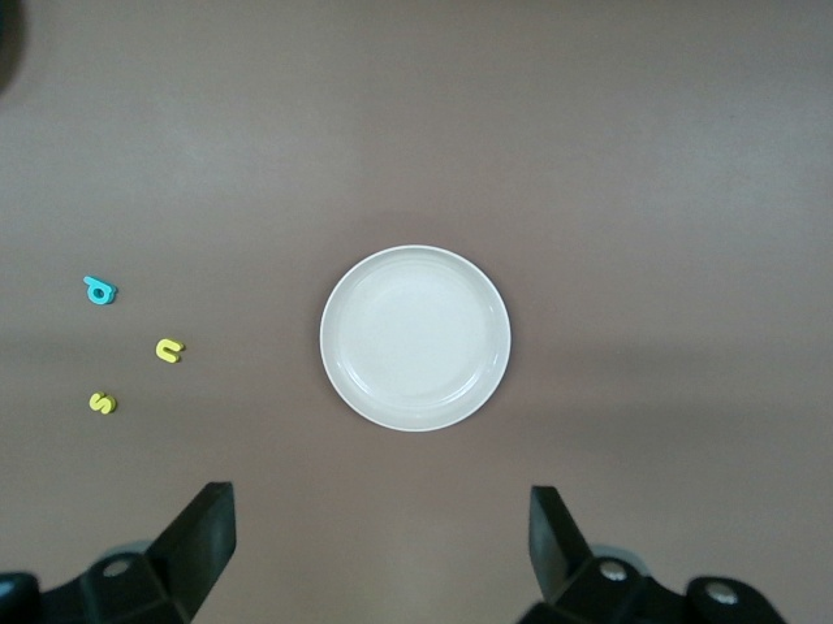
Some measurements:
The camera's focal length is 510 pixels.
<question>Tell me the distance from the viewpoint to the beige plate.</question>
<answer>54.2 cm or so.</answer>
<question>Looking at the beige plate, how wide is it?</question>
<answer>That'd be about 20.2 cm.</answer>
